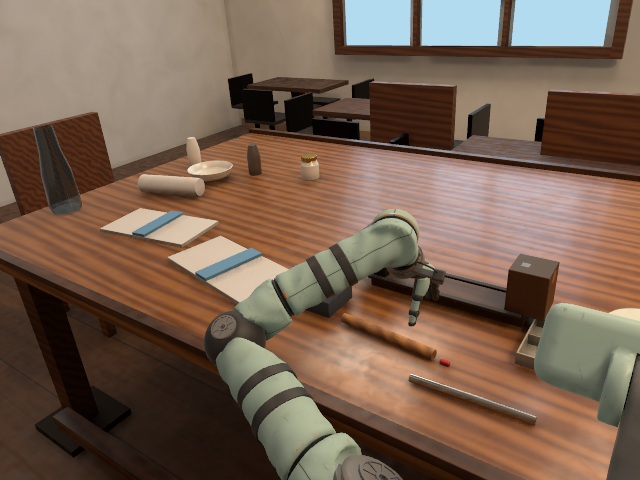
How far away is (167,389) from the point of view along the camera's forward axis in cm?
221.6

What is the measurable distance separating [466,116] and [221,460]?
3.952 meters

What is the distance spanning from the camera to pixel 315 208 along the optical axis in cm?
173.4

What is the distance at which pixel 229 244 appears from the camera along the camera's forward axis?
150.0 cm

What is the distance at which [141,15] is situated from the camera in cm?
510.5

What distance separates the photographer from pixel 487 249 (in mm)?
1399

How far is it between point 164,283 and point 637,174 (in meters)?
1.584

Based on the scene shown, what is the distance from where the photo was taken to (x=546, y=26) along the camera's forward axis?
406.5cm

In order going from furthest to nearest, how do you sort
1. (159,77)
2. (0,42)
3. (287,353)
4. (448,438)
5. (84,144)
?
(159,77) → (0,42) → (84,144) → (287,353) → (448,438)

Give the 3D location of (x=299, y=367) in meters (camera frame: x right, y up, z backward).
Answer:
(-0.040, -0.249, -1.012)

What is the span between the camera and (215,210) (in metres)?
1.774

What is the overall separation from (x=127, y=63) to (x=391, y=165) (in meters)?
3.973

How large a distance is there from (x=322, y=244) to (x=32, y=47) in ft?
13.369

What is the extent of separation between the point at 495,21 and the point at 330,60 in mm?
1777

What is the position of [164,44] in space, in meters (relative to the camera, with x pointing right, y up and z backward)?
(-1.619, 2.036, -5.390)

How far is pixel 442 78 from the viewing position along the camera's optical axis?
189.96 inches

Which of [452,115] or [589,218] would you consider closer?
[589,218]

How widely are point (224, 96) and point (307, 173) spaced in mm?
4641

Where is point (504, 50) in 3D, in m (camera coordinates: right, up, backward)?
(1.533, 1.574, -4.300)

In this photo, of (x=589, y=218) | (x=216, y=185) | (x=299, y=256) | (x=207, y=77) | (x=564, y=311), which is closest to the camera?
(x=564, y=311)

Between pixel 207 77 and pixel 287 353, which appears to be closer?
pixel 287 353

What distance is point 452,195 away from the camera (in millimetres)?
1762

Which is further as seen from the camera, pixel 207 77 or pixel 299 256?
pixel 207 77
